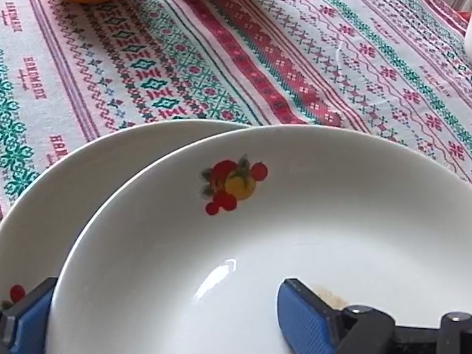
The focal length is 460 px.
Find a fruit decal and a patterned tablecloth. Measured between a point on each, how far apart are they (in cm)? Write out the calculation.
Fruit decal: at (239, 186), depth ≈ 17.3 cm
Patterned tablecloth: at (181, 60), depth ≈ 29.2 cm
Offset in the image plane ≈ 8.2 cm
Depth offset = 29.2 - 17.3 = 11.9 cm
Distance = sqrt(offset in the image plane^2 + depth offset^2) = sqrt(8.2^2 + 11.9^2) = 14.5 cm
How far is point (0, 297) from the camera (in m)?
0.145
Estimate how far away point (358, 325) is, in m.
0.095
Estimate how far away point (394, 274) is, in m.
0.164
